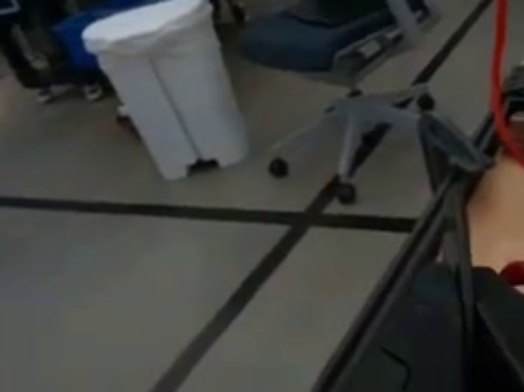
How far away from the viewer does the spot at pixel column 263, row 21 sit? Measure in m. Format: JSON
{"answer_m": 2.272}
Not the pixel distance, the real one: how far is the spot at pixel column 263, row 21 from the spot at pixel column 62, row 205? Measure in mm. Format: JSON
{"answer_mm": 1137}
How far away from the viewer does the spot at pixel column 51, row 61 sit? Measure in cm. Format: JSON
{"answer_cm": 390.0}
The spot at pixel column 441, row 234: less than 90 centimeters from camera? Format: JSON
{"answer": true}
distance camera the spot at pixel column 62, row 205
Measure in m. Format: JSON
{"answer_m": 2.800}
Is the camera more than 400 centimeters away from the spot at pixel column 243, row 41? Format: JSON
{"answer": false}
